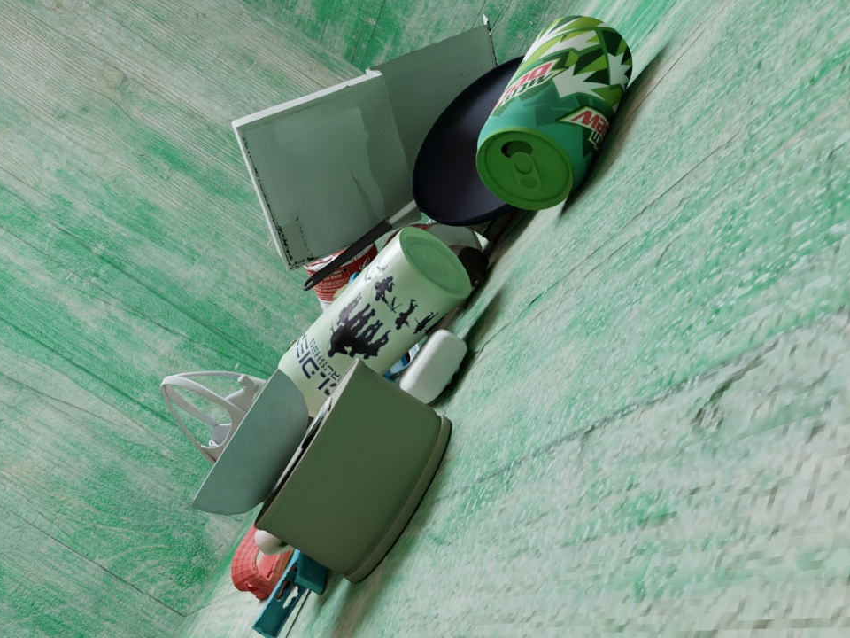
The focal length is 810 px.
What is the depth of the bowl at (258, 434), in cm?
54.1
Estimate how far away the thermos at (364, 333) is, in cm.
70.6
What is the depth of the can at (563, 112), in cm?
61.9
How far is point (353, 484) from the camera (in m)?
0.498
